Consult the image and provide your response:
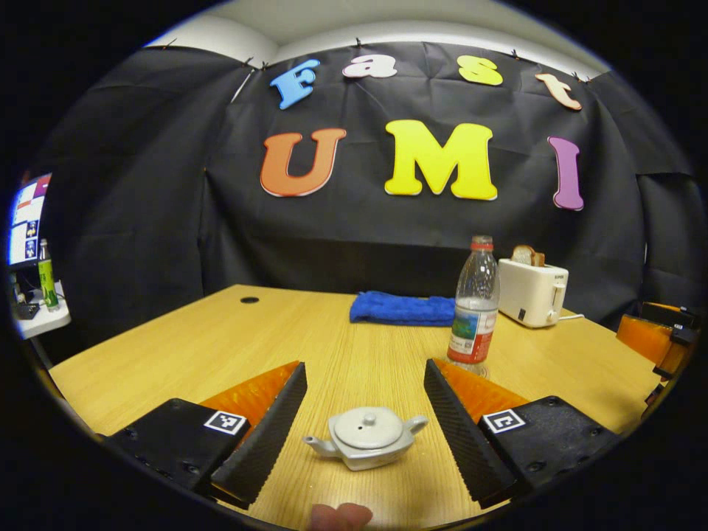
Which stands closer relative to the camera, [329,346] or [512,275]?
[329,346]

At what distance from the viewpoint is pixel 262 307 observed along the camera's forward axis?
56.8cm

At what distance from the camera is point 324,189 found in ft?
2.311

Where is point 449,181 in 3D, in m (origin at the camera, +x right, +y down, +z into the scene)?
(0.278, -0.287, 0.616)

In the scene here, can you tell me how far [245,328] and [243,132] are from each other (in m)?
0.860

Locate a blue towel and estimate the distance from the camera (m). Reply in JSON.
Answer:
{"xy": [402, 307], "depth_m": 0.548}

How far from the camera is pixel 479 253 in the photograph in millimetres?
266

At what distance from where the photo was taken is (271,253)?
75.2 cm

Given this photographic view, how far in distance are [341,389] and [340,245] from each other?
497mm

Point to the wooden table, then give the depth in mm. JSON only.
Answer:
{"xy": [230, 347], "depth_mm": 349}

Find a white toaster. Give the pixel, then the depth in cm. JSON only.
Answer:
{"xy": [533, 290], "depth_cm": 41.2}

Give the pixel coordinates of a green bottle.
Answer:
(46,283)

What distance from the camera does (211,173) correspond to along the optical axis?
0.754 m

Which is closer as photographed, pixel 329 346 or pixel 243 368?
pixel 243 368

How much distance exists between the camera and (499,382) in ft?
0.840

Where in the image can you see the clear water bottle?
(475,316)

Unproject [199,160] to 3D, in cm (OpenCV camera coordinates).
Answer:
(-62.9, -48.2, 70.9)

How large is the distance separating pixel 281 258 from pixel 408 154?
55.1 centimetres

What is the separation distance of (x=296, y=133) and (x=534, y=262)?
2.965 ft

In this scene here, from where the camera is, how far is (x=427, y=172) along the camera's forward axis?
628mm

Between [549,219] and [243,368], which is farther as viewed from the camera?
[549,219]

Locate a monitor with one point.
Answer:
(20, 228)

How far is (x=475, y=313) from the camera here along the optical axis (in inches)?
10.24
